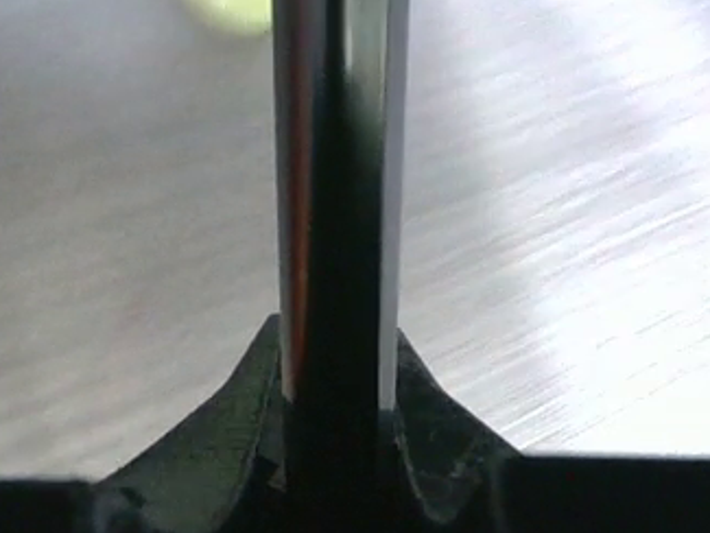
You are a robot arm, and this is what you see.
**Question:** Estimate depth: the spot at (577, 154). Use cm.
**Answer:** 56.6 centimetres

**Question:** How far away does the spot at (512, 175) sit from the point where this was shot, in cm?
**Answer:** 54.5 centimetres

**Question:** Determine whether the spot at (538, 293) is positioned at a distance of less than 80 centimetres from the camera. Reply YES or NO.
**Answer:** YES

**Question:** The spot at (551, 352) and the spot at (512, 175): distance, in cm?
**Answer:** 11.4 centimetres

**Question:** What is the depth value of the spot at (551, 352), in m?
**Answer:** 0.520 metres

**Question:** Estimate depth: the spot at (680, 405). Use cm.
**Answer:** 53.9 centimetres

